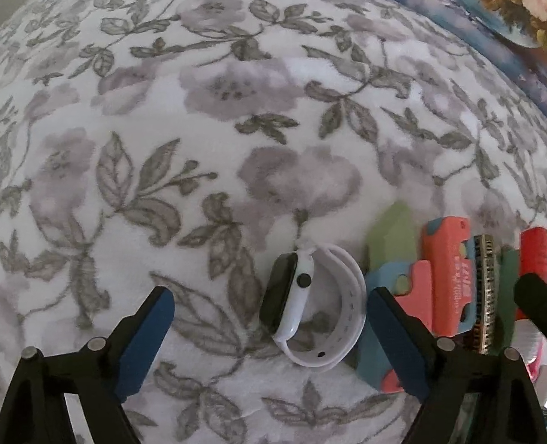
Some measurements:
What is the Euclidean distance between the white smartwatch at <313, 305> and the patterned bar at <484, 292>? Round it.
Roughly 5in in a straight line.
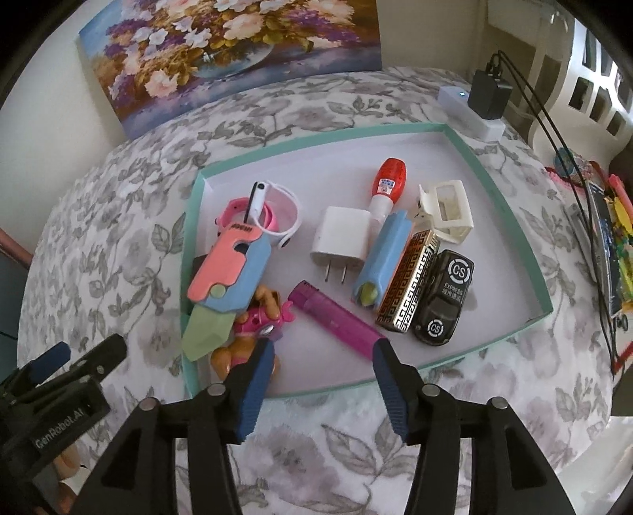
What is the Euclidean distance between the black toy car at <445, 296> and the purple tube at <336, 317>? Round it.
Roughly 3in in a straight line.
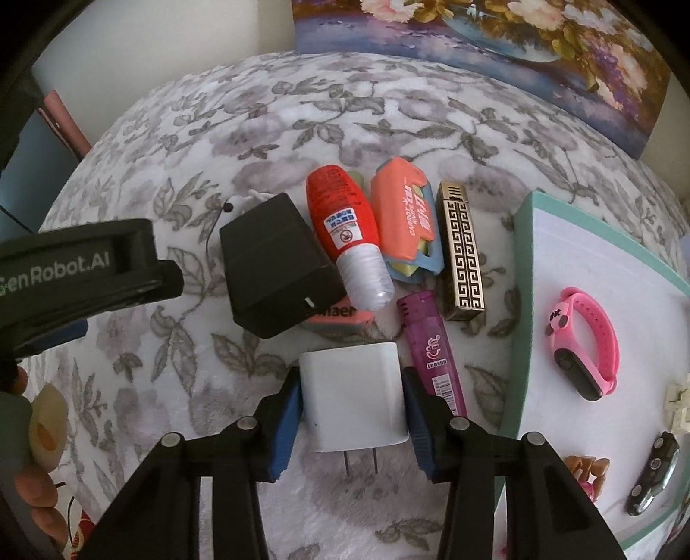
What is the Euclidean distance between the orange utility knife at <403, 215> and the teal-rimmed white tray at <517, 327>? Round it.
Roughly 3in in a straight line.
